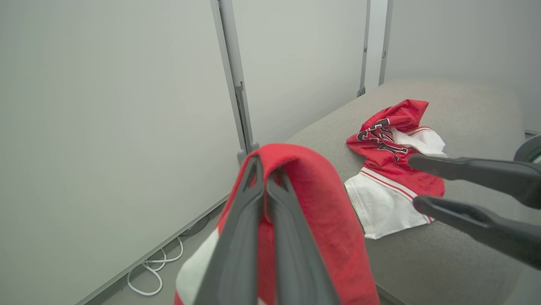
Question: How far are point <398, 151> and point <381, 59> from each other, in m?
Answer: It comes to 1.134m.

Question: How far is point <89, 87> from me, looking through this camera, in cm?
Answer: It's about 45.5cm away.

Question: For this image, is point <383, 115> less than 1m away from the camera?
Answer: yes

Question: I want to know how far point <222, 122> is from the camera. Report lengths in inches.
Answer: About 29.6in.

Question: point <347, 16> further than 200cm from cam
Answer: no

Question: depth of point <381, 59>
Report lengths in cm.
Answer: 131.3cm, roughly.

